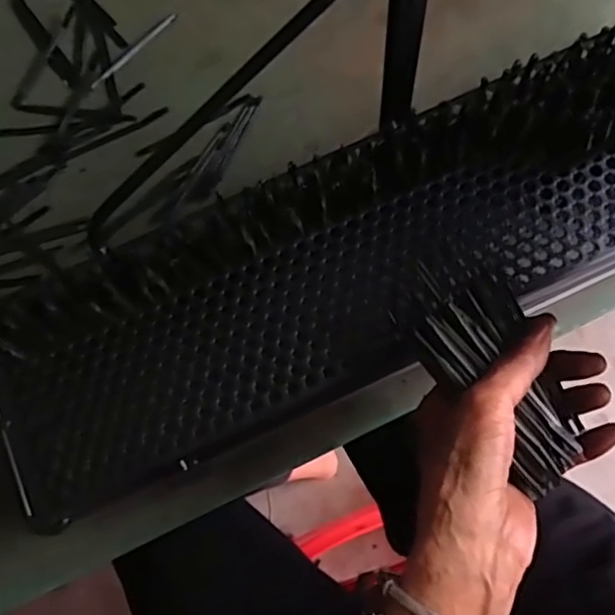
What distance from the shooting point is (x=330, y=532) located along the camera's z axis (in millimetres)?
954

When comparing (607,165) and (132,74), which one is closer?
(607,165)

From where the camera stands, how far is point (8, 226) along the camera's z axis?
0.491m

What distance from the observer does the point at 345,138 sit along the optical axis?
50.5cm

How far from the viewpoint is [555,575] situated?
41.2 centimetres

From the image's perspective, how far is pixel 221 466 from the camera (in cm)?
42.4

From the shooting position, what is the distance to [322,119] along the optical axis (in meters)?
0.515

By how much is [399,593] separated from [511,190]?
248mm

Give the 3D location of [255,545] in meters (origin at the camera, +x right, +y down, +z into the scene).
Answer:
(-0.044, 0.200, 0.514)

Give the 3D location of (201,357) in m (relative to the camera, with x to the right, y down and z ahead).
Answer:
(-0.065, 0.030, 0.371)

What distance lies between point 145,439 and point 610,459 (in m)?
0.901

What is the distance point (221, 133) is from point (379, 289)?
0.748ft

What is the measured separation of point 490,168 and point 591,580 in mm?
281

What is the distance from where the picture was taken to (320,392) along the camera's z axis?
14.38 inches

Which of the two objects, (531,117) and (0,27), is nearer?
(531,117)

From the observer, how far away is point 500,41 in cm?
53.0

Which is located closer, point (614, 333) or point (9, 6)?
point (9, 6)

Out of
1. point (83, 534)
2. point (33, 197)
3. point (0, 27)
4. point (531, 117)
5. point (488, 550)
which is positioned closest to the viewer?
point (488, 550)

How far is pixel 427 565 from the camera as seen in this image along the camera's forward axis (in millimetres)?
273

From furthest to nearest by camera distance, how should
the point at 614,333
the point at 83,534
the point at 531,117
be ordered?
the point at 614,333, the point at 83,534, the point at 531,117

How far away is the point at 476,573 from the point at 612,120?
0.270 metres

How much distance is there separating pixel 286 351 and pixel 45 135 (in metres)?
0.312

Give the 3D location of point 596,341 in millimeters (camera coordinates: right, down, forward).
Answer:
(507, 59, 1074)
